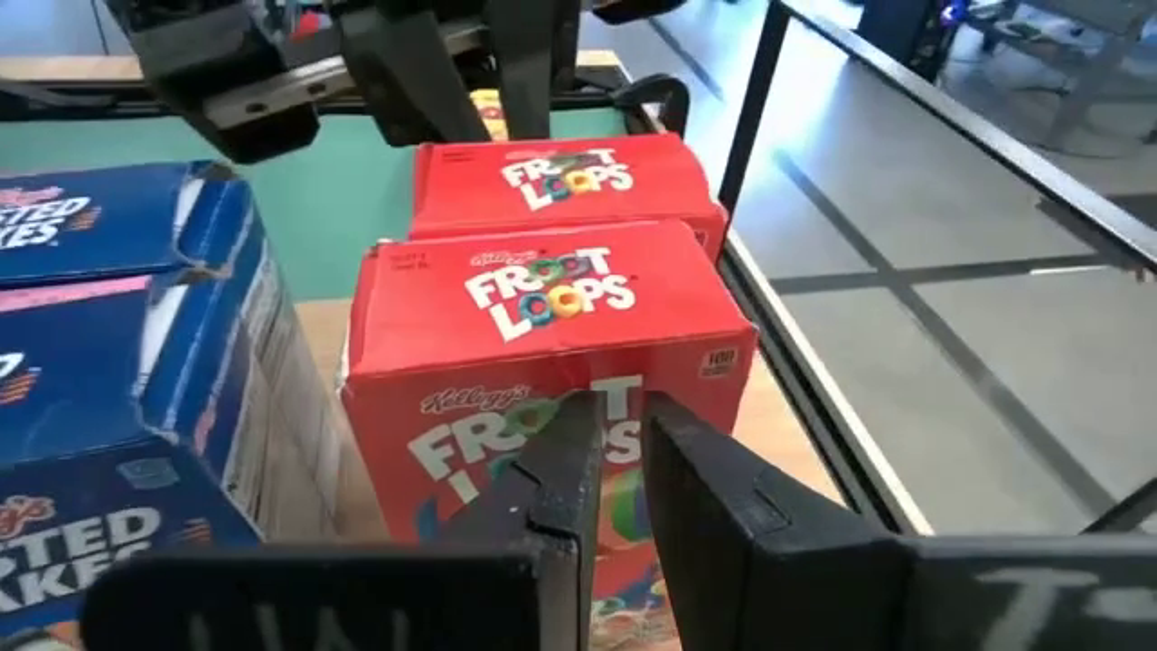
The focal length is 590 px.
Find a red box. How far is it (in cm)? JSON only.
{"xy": [528, 183], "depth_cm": 13.5}
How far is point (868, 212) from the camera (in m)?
2.052
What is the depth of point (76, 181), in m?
0.128
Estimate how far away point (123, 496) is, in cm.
9.2
